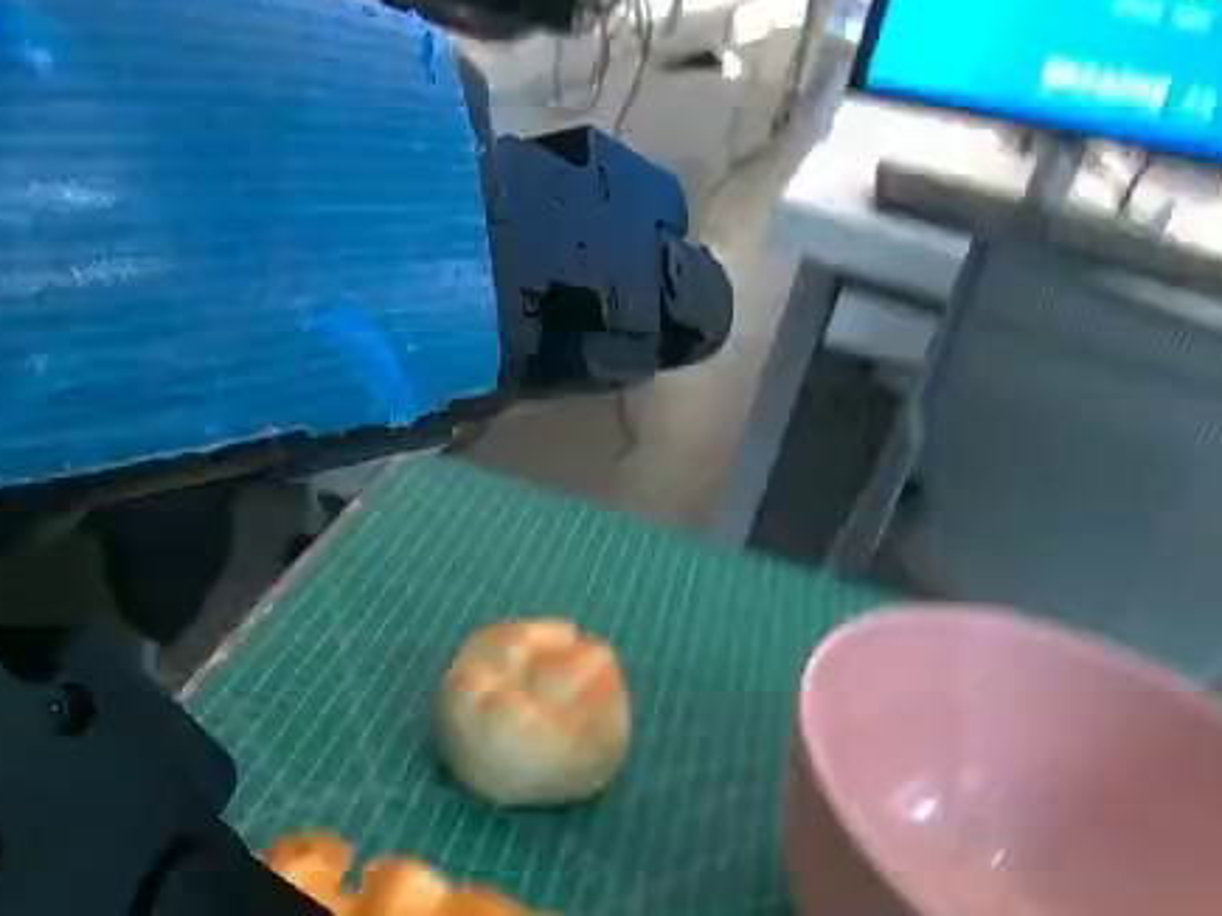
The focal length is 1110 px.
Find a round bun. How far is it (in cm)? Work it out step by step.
Location: (535, 706)
Opposite edges: (436, 712), (627, 712)
Apparent size = 627 − 436 = 191 px
Real size ≈ 7.1 cm
Distance from the camera = focal length × real size ÷ apparent size = 1110 × 7.1 ÷ 191 = 41.3 cm
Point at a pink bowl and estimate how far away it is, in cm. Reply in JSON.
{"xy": [1085, 897], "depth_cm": 40.3}
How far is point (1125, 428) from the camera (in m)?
1.039
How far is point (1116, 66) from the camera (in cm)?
101.4
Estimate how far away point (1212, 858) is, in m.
0.382
